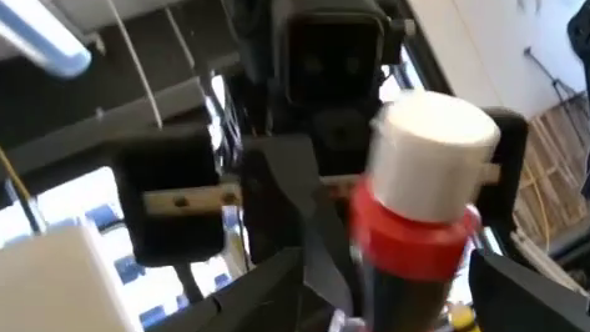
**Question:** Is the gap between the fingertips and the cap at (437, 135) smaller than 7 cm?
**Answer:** Yep.

